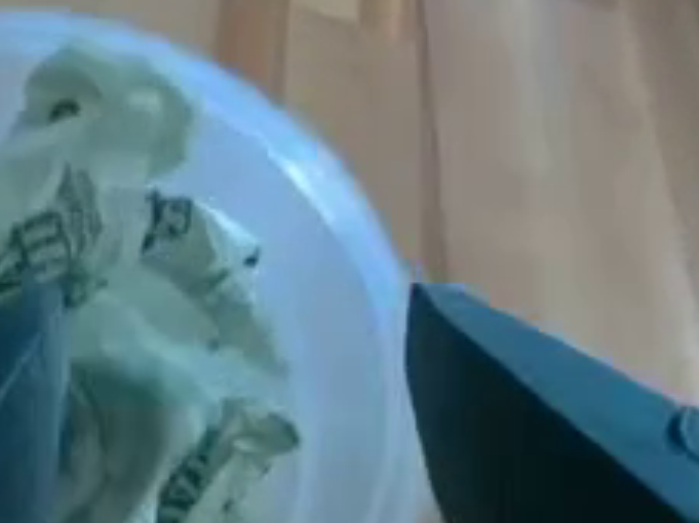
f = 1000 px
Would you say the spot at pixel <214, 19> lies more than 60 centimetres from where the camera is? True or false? False.
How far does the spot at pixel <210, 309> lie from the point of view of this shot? Approximately 13.7 centimetres.
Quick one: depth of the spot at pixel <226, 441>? Approximately 13.3 centimetres.
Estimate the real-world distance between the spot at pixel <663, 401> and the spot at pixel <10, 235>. Approximately 8.1 centimetres.
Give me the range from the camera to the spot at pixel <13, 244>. Approximately 12.7 centimetres.
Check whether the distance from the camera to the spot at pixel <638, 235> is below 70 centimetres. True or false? True.
